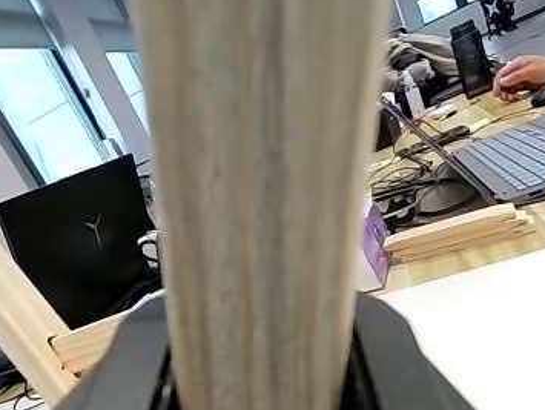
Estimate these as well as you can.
- Check whether the distance from the camera to the held leg seen at 252,100 is below 35 millimetres. Return a boolean.
- false
- From this vantage point, how far off is point 275,327? Roughly is fine. Tell me briefly.
- Around 63 millimetres.
- So how far away from us is point 444,292 in this picture? Roughly is fine. Tell me briefly.
- 412 millimetres or so.
- need distance the held leg seen at 252,100 to point 292,392
Roughly is fine. Tell me briefly.
- About 41 millimetres apart.
- Tell me how far into the scene point 145,369 sits, measured from the camera. Roughly is fine. Tell me briefly.
- Maybe 66 millimetres.
- distance camera point 350,266
Roughly is fine. Answer in a sentence.
- The depth is 62 millimetres.
- Which is nearer in depth, point 91,238 or point 292,392? Answer in a sentence.
- Point 292,392 is in front.
- Determine the distance from point 145,369 to point 536,375. Roughly is fine. Answer in a sentence.
- I'd say 287 millimetres.
